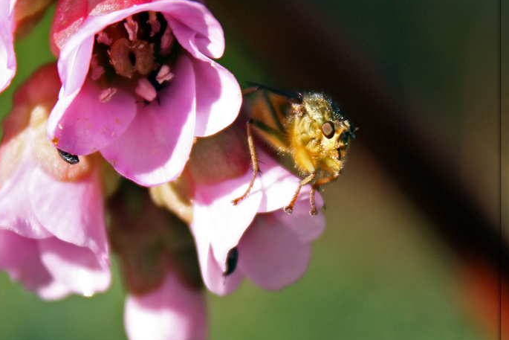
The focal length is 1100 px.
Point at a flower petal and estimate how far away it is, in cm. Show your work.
Pixel: (158, 132)
Opposite edges: (133, 179), (190, 60)
Apparent span = sqrt((190 - 133)**2 + (179 - 60)**2) = 132 px
Physical span ~ 1.1 cm
Depth = focal length * physical span / apparent span = 1100 * 1.1 / 132 = 9.2 cm
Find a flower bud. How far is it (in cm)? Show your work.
Pixel: (41, 205)
Opposite edges: (35, 72), (49, 299)
Apparent span = sqrt((49 - 35)**2 + (299 - 72)**2) = 227 px
Physical span ~ 2.0 cm
Depth = focal length * physical span / apparent span = 1100 * 2.0 / 227 = 9.7 cm
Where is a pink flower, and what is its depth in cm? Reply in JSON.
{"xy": [137, 65], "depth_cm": 9.4}
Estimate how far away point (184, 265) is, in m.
0.109
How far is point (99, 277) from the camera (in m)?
0.101
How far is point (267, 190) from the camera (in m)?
0.093
